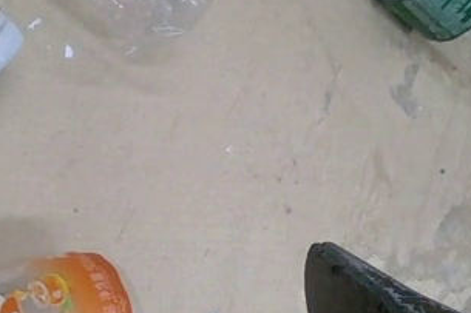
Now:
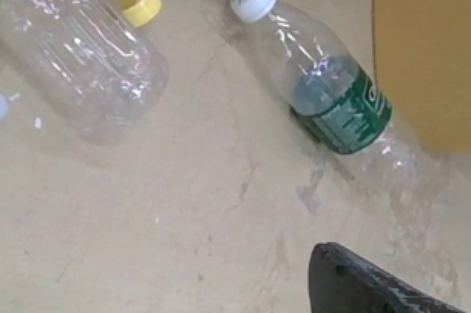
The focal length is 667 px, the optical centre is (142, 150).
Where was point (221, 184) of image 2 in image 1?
[300, 96]
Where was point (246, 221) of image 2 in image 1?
[334, 136]
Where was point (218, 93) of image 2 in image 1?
out of view
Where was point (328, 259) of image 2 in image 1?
on the gripper
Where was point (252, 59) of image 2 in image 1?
out of view
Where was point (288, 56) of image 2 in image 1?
out of view
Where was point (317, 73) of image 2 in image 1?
out of view
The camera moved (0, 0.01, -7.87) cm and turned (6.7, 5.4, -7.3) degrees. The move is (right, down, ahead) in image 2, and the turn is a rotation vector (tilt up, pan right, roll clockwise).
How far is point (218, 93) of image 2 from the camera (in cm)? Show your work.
Same point in image 1: out of view, so can't triangulate
Estimated depth ~ 51.4 cm
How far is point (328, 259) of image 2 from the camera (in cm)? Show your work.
Same point in image 1: it moves with the camera, so can't triangulate
Estimated depth ~ 13.6 cm
